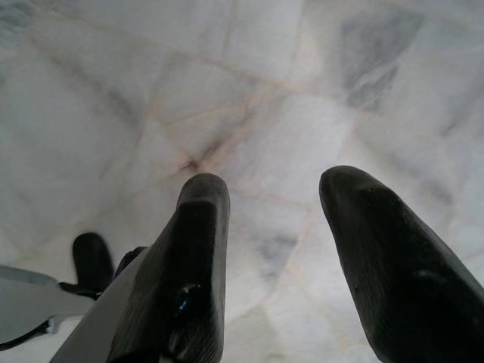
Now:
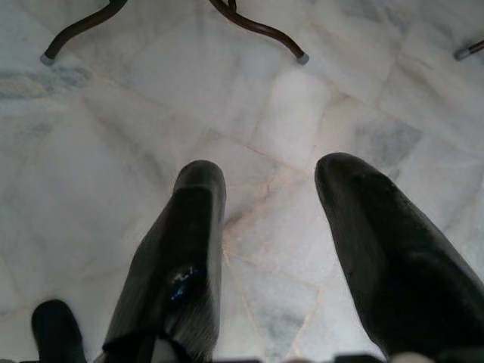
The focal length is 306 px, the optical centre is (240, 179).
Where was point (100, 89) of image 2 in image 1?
[47, 25]
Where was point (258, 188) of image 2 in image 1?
[235, 111]
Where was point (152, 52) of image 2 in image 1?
out of view
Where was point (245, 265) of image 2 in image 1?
[231, 193]
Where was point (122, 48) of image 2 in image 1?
out of view
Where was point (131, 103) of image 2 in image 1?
[84, 36]
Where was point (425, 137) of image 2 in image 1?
[428, 22]
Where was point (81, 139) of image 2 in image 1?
[39, 85]
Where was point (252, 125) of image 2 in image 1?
[220, 40]
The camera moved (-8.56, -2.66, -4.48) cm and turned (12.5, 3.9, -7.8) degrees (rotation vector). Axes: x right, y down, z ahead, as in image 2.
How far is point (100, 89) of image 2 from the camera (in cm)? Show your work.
In image 1: (47, 25)
Lens distortion: small
With the camera's turn undone = (47, 25) rotated by (-12.5, -3.9, 7.8) degrees = (53, 73)
Shift in x = 53 - 100 = -47 px
Pixels from centre = 53 - 240 = -187 px
Depth = (focal length · move right - pixels from centre · move ahead) / shift = (306 · (-8.56) - (-187) · (-4.48)) / (-47) = (-2619.36 - 837.76) / (-47) = -3457.12 / (-47) = 73.6 cm
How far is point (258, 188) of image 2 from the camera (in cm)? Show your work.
In image 1: (235, 111)
Lens distortion: small
With the camera's turn undone = (235, 111) rotated by (-12.5, -3.9, 7.8) degrees = (219, 177)
Shift in x = 219 - 258 = -39 px
Pixels from centre = 219 - 240 = -21 px
Depth = (focal length · move right - pixels from centre · move ahead) / shift = (306 · (-8.56) - (-21) · (-4.48)) / (-39) = (-2619.36 - 94.08) / (-39) = -2713.44 / (-39) = 69.6 cm
